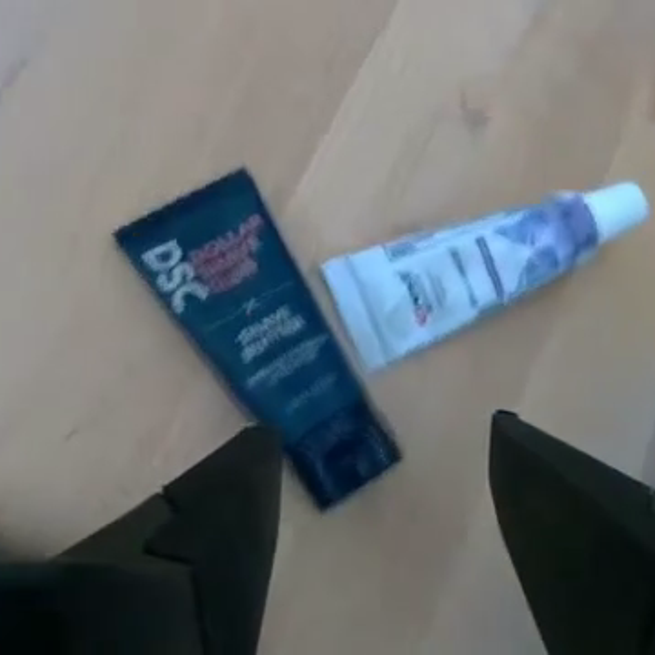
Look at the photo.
Q1. If a tape measure were stretched from the navy shave-butter tube @ x=206, y=251 to the white tube @ x=417, y=284, which way would it unroll in the image, left or right?
A1. Right.

Q2. Suppose the picture is spun 180°: on which side of the white tube @ x=417, y=284 does the navy shave-butter tube @ x=206, y=251 land, right or left?
A2. Right.

